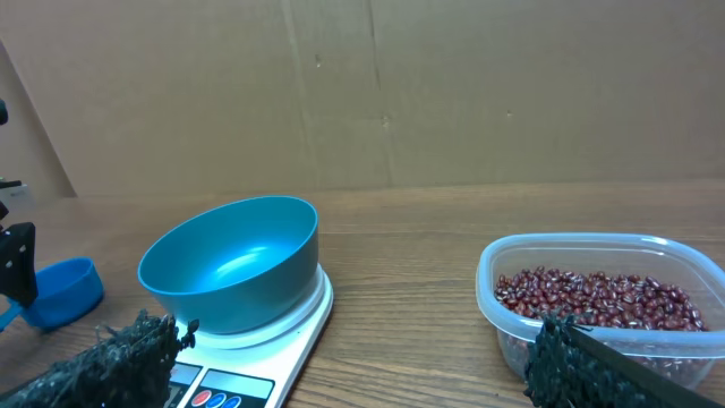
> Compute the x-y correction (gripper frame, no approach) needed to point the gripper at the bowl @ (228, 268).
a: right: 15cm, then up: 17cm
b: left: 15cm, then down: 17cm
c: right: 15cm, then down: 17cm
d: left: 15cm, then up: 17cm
b
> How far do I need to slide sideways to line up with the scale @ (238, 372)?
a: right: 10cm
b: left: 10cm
b
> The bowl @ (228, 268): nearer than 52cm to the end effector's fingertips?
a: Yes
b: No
a
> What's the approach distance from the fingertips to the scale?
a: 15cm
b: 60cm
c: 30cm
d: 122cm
a
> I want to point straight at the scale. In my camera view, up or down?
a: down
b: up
a
